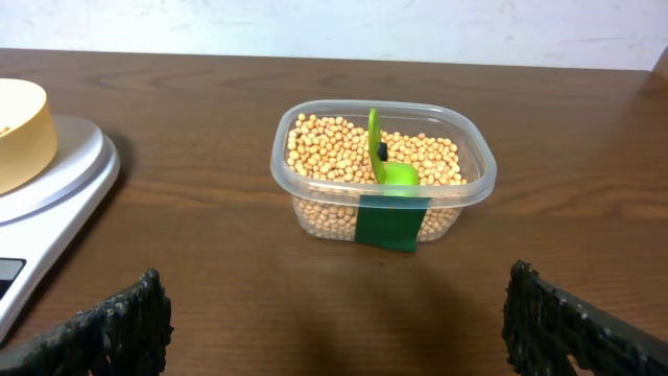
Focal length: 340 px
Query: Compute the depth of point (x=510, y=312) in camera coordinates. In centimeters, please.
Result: Roughly 9 cm.
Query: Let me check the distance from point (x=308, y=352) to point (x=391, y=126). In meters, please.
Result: Looks like 0.19 m.
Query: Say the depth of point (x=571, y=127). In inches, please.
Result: I'd say 16 in.
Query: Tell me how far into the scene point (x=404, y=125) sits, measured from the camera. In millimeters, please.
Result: It's about 298 mm away.
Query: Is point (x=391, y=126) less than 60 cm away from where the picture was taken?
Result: yes
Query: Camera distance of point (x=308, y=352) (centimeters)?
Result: Approximately 21 cm.
